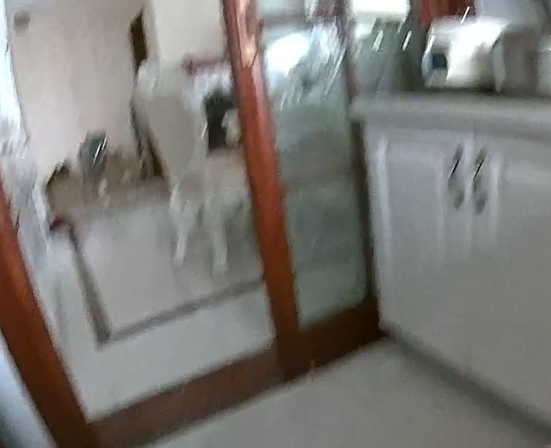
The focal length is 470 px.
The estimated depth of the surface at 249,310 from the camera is 190 cm.
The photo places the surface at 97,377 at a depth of 160 cm.
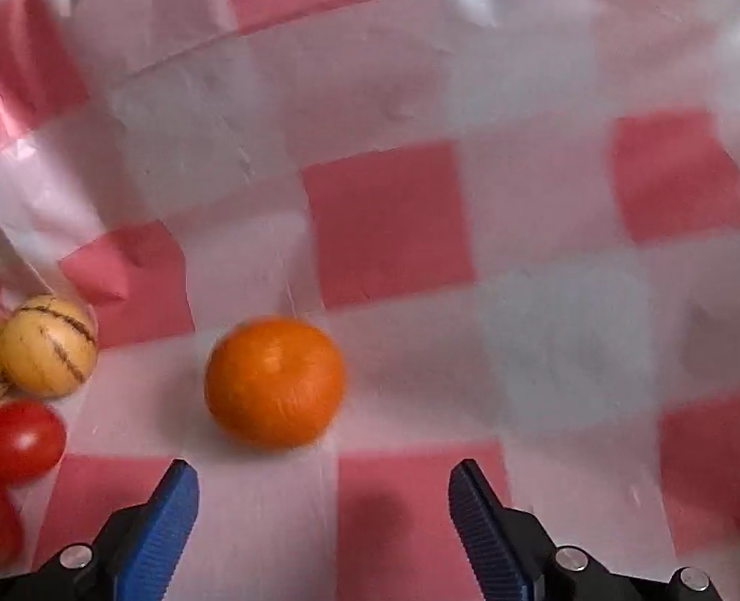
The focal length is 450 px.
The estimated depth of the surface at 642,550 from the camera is 11 cm.
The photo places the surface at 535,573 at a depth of 6 cm.
